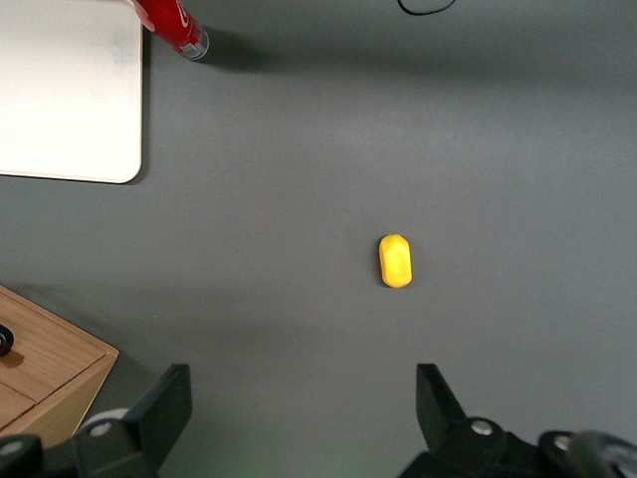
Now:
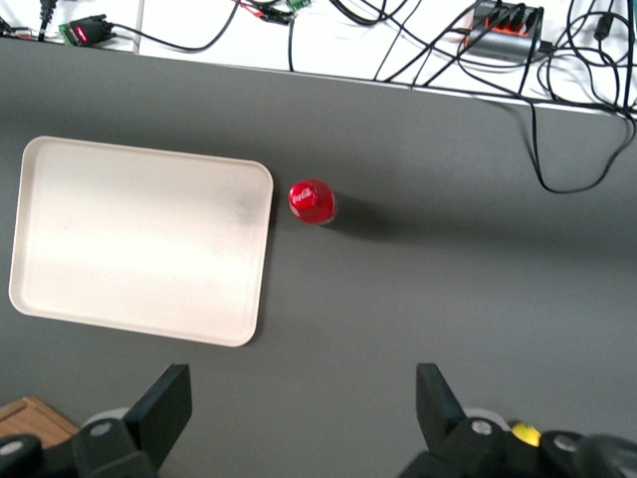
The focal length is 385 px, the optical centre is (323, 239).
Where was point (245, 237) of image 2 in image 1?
[121, 77]
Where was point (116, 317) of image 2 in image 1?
[6, 165]
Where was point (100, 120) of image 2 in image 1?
out of view
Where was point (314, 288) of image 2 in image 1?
[193, 122]
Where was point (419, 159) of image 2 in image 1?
out of view
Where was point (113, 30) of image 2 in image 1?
out of view
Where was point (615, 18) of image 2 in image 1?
out of view
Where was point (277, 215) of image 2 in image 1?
[151, 54]
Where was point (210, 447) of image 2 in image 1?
[112, 282]
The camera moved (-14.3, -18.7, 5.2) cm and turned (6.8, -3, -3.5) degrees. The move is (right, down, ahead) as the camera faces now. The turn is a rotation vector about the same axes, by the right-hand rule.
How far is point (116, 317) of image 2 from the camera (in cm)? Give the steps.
Match in image 1: (6, 165)
Lens distortion: small
With the camera's turn undone = (6, 165) rotated by (-6.8, 3, 3.5) degrees = (47, 196)
Disparity in y = 196 - 317 = -121 px
Pixels from centre = 196 - 239 = -43 px
Depth = (focal length * move down - pixels from centre * move ahead) / disparity = (385 * (-18.7) - (-43) * 5.2) / (-121) = (-7199.5 - (-223.6)) / (-121) = -6975.9 / (-121) = 57.7 cm
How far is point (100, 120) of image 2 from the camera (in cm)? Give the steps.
Match in image 1: out of view, so can't triangulate
Depth ~ 56.4 cm
